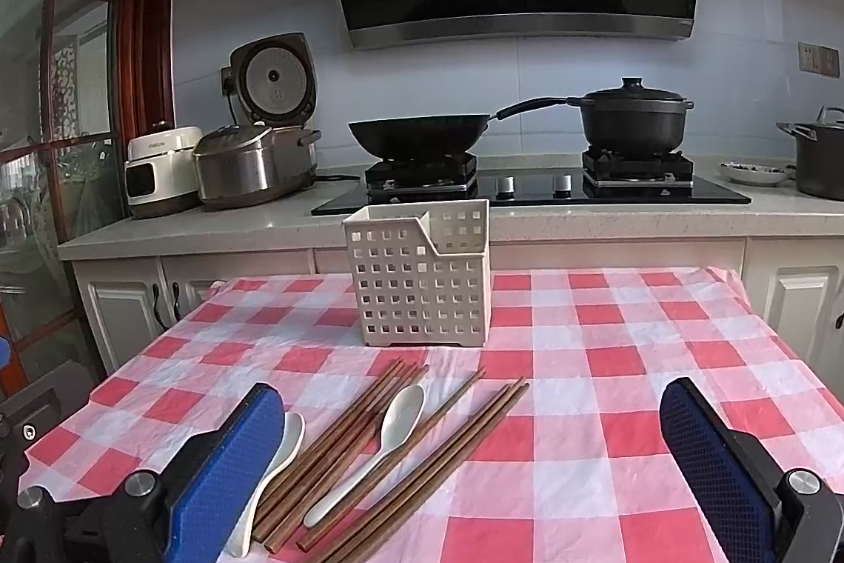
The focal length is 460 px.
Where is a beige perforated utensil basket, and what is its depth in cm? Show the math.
Pixel: (418, 259)
Edge pixels: (352, 276), (489, 272)
Size in the image = sqrt((489 - 352)**2 + (276 - 272)**2) = 137 px
Physical size ~ 14.7 cm
Distance = focal length * physical size / size in the image = 460 * 14.7 / 137 = 49.4 cm
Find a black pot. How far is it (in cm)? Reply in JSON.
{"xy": [632, 118], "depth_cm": 81.9}
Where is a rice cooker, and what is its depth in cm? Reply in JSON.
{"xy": [159, 169], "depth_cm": 96.0}
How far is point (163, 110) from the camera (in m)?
1.234
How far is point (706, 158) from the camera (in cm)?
117.4
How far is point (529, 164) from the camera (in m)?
1.214
